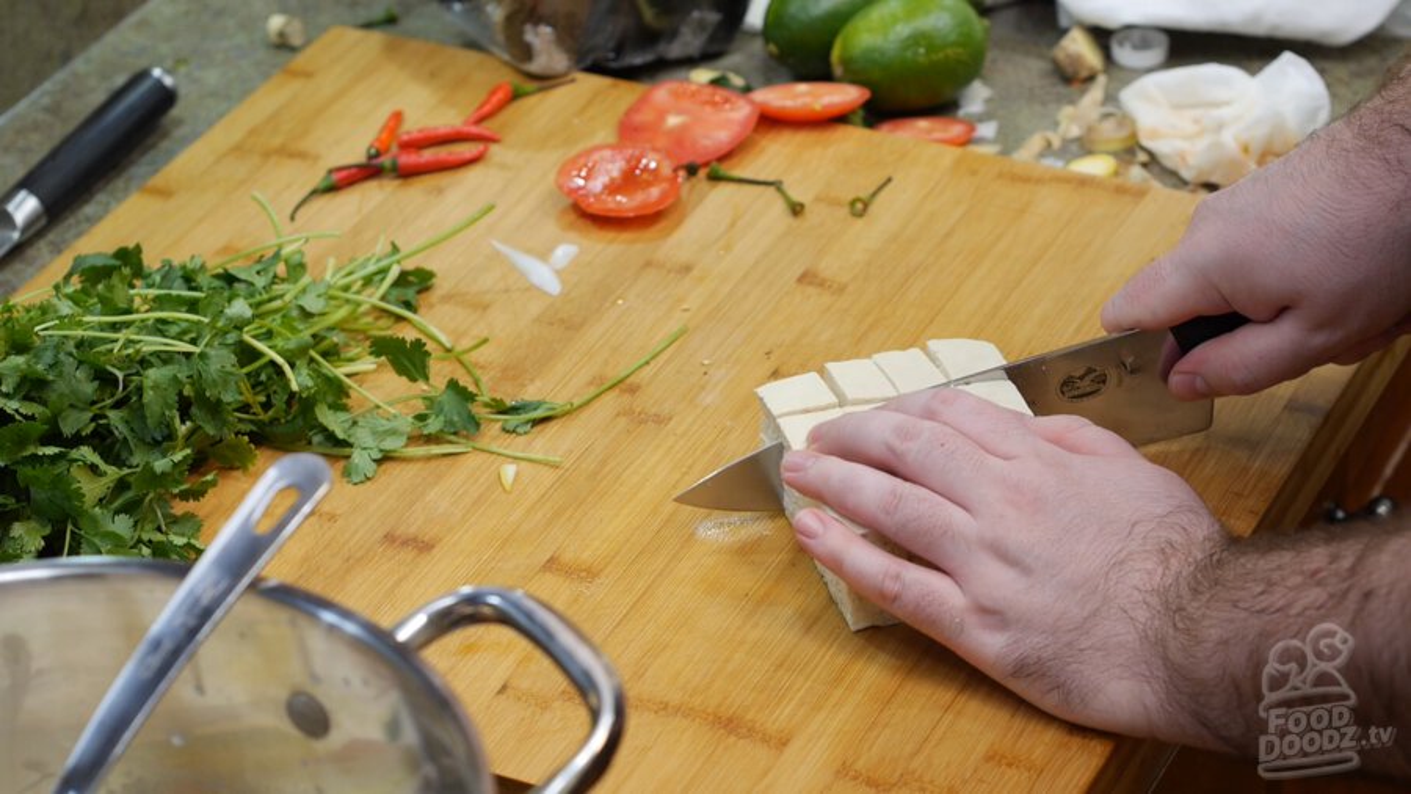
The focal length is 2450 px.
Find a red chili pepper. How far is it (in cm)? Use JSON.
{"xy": [428, 160], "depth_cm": 117.2}
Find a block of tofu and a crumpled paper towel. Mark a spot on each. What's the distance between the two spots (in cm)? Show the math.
Block of tofu: pixel (866, 396), depth ≈ 97.8 cm
Crumpled paper towel: pixel (1226, 115), depth ≈ 119.0 cm
Gap across the image ≈ 23.3 cm
Depth gap = 119.0 − 97.8 = 21.2 cm
Straight-line distance = √(gap across the image² + depth gap²) = √(23.3² + 21.2²) = 31.5 cm
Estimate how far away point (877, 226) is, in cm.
111.6
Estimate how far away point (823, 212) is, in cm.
112.9
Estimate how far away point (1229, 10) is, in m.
1.25
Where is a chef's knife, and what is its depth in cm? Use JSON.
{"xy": [1048, 389], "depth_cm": 99.0}
